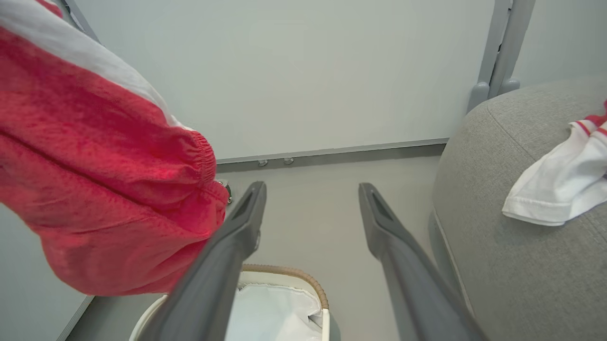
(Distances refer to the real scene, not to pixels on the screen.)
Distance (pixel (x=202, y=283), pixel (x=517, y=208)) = 28 cm
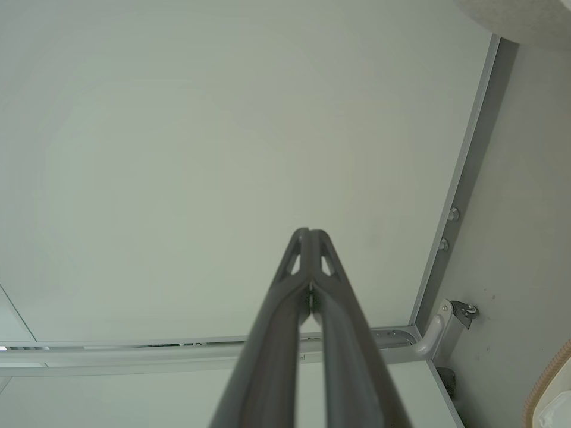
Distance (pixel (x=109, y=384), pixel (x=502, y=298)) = 98 cm
